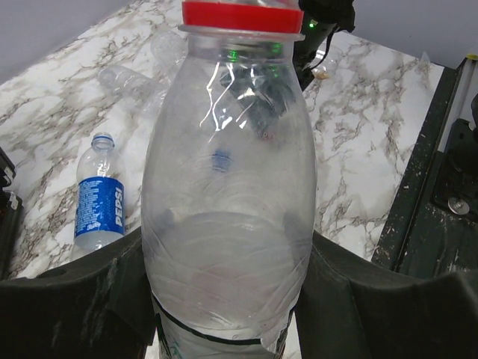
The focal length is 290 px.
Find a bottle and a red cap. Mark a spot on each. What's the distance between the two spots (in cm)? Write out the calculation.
Bottle: pixel (100, 209), depth ≈ 35.2 cm
Red cap: pixel (233, 16), depth ≈ 6.5 cm
Difference across the image ≈ 18.2 cm
Depth difference = 35.2 - 6.5 = 28.7 cm
Distance = sqrt(difference across the image^2 + depth difference^2) = sqrt(18.2^2 + 28.7^2) = 34.0 cm
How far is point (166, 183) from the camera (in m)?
0.080
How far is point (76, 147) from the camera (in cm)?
47.1
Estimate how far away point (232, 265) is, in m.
0.078
